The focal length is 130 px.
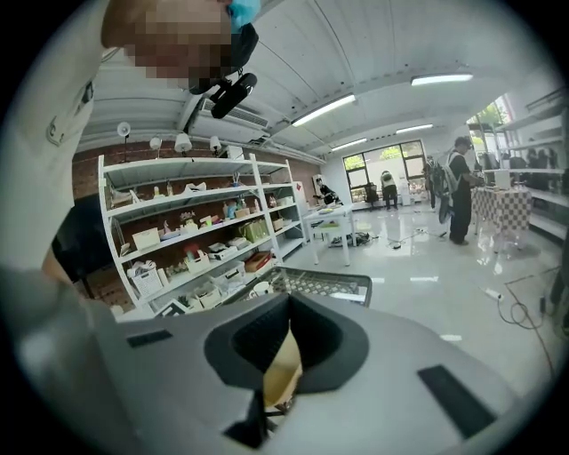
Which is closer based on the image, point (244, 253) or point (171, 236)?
point (171, 236)

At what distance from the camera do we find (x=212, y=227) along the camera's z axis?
1.425 metres

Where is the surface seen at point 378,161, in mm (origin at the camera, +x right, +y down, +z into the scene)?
(3636, -2642, 4491)

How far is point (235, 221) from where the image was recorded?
1.667 metres

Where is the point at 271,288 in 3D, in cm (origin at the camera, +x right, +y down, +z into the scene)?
(-6.9, 26.0, 53.2)

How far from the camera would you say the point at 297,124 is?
214.5cm

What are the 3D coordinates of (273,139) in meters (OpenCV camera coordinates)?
(-0.407, -2.435, 3.319)

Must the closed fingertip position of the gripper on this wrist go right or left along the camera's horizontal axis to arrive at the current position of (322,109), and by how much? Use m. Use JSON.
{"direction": "right", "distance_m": 0.575}

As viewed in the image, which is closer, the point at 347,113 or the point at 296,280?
the point at 296,280

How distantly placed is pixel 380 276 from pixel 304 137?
4.053 meters

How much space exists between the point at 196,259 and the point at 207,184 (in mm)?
1352

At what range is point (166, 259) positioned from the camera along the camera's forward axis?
135.6 centimetres

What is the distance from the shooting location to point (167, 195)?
1.489 metres

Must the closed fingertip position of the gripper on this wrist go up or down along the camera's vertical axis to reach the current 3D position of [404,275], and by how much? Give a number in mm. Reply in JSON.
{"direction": "down", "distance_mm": 518}

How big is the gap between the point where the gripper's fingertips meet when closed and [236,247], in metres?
1.743

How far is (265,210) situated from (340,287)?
178.9 centimetres

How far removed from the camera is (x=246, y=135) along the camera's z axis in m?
2.239

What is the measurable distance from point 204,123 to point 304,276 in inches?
94.71

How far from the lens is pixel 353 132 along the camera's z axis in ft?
10.869

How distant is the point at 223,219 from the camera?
2122 millimetres

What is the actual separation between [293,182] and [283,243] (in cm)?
141.9

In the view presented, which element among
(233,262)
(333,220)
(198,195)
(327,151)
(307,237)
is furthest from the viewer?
(327,151)

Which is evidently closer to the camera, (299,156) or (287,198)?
(287,198)

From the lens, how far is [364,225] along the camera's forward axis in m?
3.385

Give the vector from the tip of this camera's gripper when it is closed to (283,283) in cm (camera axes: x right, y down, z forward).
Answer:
(-2.0, 26.6, 60.3)

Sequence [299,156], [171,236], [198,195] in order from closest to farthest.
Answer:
[171,236] → [198,195] → [299,156]

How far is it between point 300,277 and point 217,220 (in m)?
1.298
